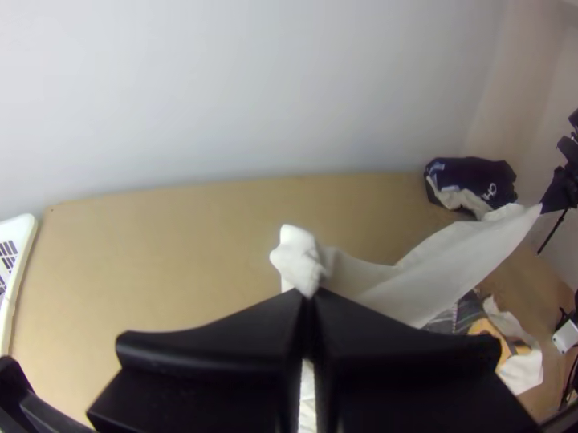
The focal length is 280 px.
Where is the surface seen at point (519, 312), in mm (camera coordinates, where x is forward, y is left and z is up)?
(394, -470, -196)

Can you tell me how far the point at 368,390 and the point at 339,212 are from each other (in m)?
0.550

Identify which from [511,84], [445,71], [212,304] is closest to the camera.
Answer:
[212,304]

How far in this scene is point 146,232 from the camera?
1.441ft

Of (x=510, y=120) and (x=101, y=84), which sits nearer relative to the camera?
(x=101, y=84)

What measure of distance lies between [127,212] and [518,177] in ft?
6.944

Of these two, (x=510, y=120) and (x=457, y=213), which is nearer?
(x=457, y=213)

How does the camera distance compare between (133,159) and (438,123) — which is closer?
(133,159)

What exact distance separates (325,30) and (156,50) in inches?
15.82

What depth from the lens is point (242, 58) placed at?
1.814ft

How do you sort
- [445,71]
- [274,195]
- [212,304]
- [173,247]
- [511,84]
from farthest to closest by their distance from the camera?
[511,84] → [445,71] → [274,195] → [173,247] → [212,304]

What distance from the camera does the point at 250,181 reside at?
24.43 inches

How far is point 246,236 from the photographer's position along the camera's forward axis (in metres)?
0.473

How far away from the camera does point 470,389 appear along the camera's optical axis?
0.108ft

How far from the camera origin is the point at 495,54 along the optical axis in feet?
2.559

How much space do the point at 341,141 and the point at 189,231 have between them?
534mm

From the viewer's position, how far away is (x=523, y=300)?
1.385 ft

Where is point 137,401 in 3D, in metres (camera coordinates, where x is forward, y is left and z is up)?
(0.032, 0.025, -0.029)

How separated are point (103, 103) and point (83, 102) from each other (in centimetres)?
5.2

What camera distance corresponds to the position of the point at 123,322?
0.296 metres

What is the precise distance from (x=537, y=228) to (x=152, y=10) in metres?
1.715

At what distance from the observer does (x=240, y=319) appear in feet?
0.209

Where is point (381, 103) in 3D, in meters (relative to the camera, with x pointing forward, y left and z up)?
(0.762, -0.278, 0.349)
